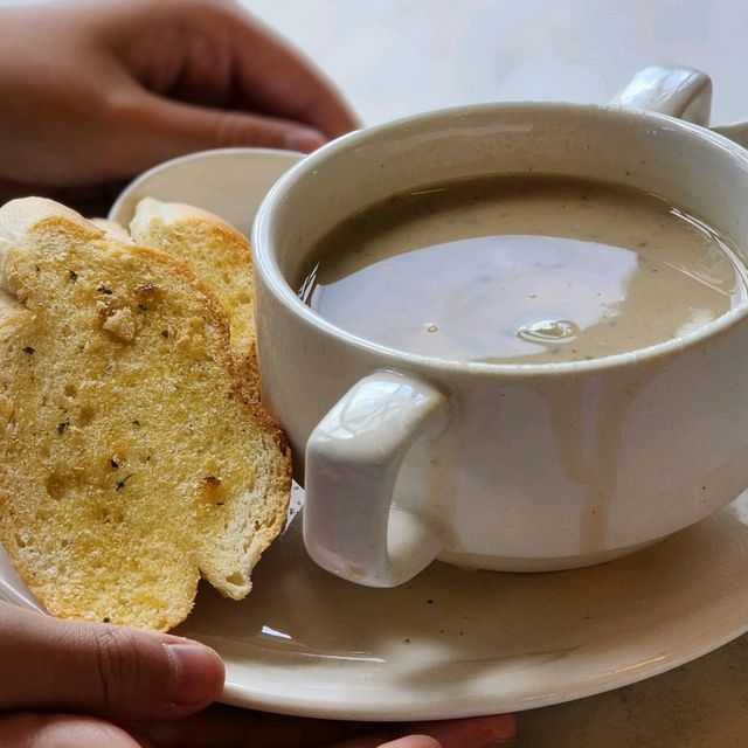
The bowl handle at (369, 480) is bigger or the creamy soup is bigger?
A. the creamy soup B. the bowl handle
A
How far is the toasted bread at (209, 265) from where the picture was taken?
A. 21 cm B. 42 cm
B
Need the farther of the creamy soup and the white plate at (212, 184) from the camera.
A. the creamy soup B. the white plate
B
